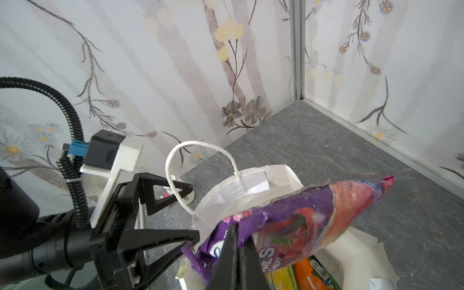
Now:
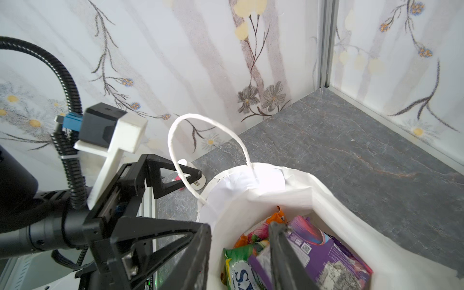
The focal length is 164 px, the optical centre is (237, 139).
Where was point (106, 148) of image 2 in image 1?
[109, 170]
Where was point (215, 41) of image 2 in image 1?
[199, 63]
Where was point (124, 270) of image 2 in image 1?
[129, 279]
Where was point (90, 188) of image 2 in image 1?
[92, 207]
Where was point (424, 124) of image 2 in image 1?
[382, 129]
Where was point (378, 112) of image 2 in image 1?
[346, 120]
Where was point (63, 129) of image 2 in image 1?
[68, 155]
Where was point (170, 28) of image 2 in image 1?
[156, 53]
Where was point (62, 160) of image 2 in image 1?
[67, 183]
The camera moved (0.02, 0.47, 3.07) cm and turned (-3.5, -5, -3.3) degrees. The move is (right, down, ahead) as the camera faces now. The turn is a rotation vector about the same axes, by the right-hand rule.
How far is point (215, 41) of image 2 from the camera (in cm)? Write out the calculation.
Same point in image 1: (199, 63)
Lens distortion: small, but non-square pixels can throw off triangulation
Depth by eye ~ 43.2 cm
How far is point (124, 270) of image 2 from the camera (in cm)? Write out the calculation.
Same point in image 1: (129, 279)
Lens distortion: small, but non-square pixels can throw off triangulation
Depth by eye ~ 14.4 cm
